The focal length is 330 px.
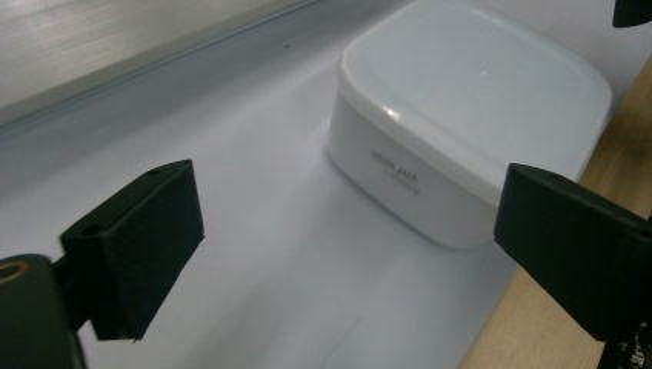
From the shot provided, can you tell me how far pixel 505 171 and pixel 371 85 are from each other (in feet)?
0.202

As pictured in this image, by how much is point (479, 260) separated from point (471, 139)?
78 millimetres

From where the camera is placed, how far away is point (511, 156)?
13.1cm

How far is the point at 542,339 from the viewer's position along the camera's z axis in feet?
0.533

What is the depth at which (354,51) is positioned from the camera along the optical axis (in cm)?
14.4

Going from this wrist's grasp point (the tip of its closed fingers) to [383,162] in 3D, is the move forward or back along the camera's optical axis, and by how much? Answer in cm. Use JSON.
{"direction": "forward", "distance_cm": 4.4}

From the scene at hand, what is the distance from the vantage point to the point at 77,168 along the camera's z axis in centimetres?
16.8

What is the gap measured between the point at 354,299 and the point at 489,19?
6.58 inches

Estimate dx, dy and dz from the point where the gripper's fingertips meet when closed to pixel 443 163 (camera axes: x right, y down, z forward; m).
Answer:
(0.036, -0.010, 0.019)

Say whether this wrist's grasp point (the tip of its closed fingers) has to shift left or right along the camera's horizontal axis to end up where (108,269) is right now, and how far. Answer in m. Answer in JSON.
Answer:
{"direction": "left", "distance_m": 0.051}

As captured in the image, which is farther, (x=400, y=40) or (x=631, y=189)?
(x=631, y=189)

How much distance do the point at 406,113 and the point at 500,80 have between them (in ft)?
0.192

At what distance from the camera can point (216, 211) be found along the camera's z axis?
0.168 m

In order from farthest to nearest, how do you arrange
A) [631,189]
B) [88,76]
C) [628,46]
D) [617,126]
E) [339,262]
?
[628,46] → [617,126] → [631,189] → [88,76] → [339,262]

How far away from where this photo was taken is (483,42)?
0.169 metres

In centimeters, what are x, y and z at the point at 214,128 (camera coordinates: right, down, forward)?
(-6.6, -3.3, 19.6)

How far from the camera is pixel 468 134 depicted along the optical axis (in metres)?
0.132

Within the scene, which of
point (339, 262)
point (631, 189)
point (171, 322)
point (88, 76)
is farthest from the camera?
point (631, 189)

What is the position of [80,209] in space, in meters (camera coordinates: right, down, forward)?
(-0.116, 0.012, 0.157)

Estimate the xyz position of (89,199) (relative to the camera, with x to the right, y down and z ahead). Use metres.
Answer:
(-0.114, 0.007, 0.160)

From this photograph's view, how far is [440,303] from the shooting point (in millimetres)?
161

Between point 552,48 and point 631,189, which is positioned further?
point 631,189

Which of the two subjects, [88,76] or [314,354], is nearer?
[314,354]

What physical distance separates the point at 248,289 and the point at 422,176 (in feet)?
0.302

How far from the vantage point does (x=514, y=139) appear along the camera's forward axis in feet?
0.447

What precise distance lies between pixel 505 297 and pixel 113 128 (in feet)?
0.749

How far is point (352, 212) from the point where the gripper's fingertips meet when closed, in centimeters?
7.0
